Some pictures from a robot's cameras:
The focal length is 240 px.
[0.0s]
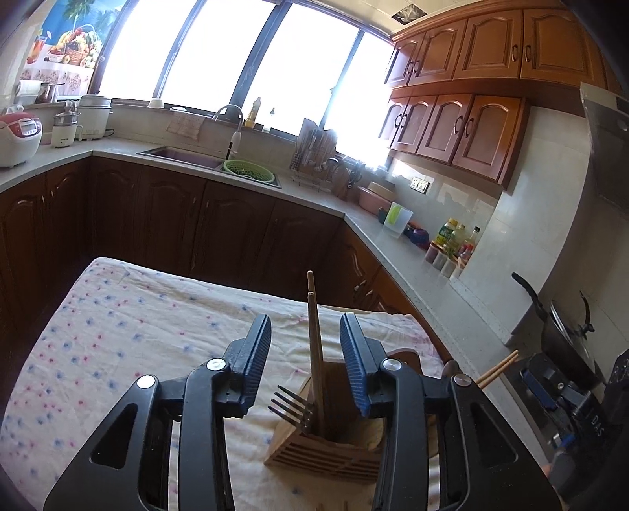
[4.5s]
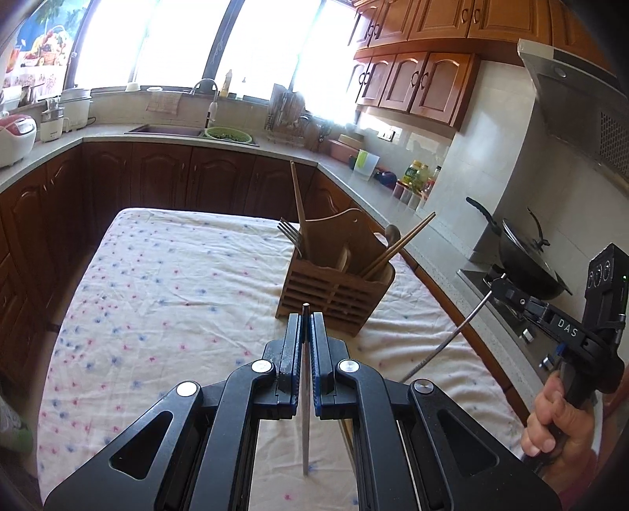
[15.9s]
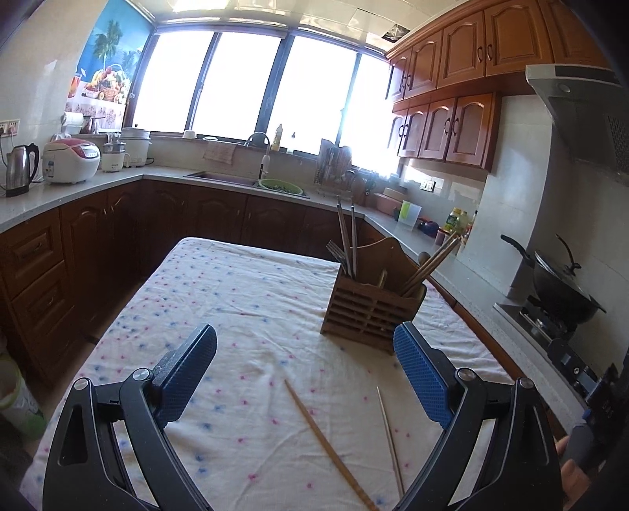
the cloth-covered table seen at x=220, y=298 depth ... 42.8 centimetres
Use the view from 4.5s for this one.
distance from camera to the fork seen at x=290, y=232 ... 29.7 centimetres
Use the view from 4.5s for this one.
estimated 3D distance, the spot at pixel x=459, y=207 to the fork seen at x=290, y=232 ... 85.6 centimetres
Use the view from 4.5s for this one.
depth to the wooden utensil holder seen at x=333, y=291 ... 33.9 centimetres
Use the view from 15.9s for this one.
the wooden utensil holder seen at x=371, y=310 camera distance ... 37.1 centimetres
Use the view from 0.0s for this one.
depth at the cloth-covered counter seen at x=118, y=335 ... 26.2 centimetres
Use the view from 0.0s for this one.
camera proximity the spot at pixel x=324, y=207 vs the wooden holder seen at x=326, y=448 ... The wooden holder seen at x=326, y=448
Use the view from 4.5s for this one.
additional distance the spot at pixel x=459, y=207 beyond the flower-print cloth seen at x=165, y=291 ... 48.5 centimetres
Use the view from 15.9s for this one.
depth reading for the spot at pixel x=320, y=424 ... 23.7 centimetres
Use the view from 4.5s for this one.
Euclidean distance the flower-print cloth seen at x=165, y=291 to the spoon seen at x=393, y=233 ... 37.2 centimetres
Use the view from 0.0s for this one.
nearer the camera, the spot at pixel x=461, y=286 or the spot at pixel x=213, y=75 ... The spot at pixel x=461, y=286
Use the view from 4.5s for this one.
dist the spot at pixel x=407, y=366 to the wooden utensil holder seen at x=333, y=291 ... 19.4 centimetres
